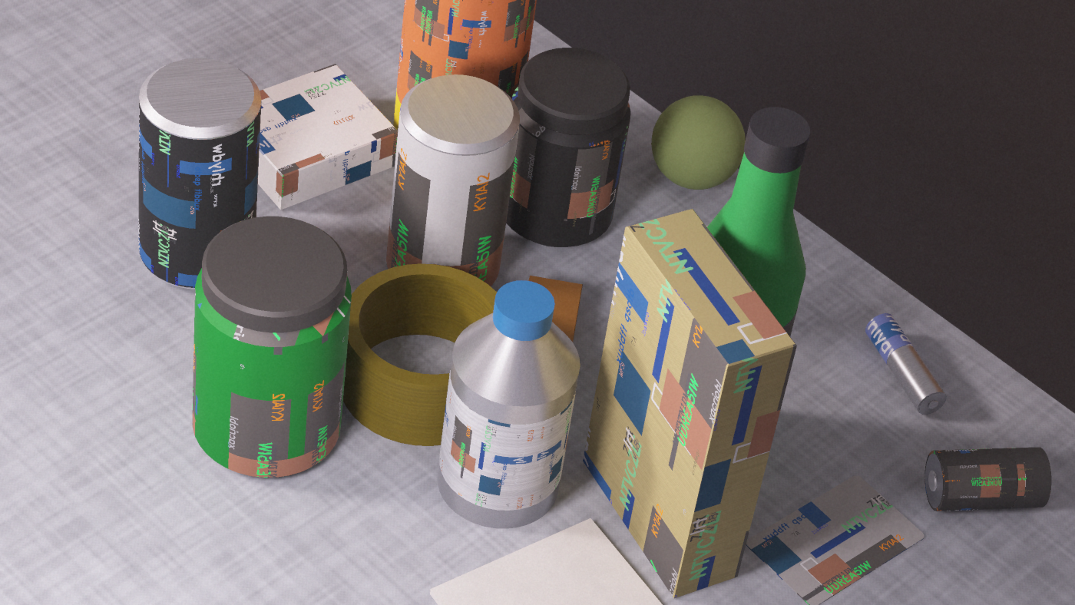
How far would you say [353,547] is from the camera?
135.2cm

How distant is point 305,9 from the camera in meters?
1.661

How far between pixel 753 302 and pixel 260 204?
0.384 meters

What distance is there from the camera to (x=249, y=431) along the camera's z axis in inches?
53.02

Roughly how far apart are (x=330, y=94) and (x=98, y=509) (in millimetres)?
331

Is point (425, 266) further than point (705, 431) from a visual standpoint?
Yes

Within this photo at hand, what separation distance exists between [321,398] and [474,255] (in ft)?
0.516

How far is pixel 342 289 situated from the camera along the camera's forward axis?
1314 millimetres

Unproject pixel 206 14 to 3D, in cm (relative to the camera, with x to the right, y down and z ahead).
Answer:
(-21.0, -18.3, 164.6)

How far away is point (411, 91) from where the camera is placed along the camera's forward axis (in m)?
1.429

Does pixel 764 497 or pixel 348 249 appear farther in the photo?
pixel 348 249

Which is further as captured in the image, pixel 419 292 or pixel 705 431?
pixel 419 292

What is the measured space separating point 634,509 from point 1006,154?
4.392 feet

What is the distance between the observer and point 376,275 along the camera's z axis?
1.428 meters

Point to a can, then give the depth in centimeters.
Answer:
(453, 176), 141.2 centimeters

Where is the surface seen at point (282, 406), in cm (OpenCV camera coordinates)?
(-13.1, 5.4, 133.4)

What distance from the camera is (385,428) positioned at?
4.603 ft

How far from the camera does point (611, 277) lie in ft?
4.975
